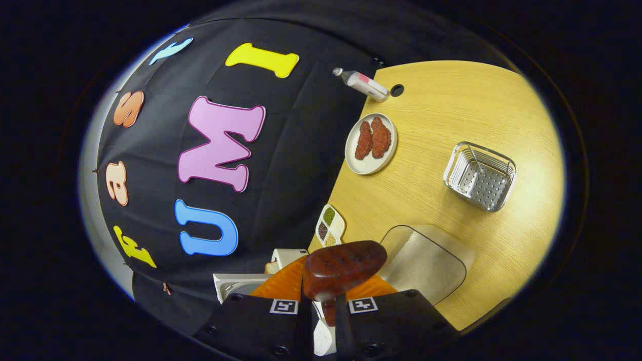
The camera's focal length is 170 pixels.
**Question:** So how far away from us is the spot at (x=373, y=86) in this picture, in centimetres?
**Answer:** About 40.0 centimetres

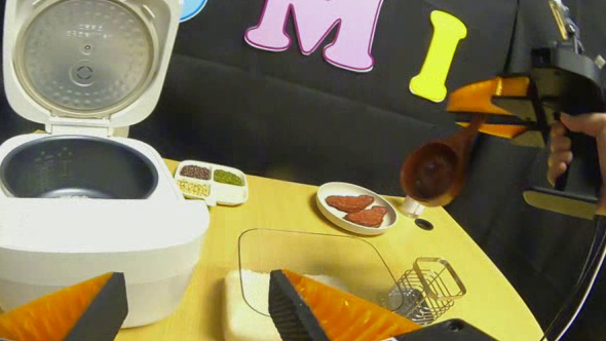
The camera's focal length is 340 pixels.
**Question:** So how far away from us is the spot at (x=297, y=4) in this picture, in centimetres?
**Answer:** About 69.8 centimetres

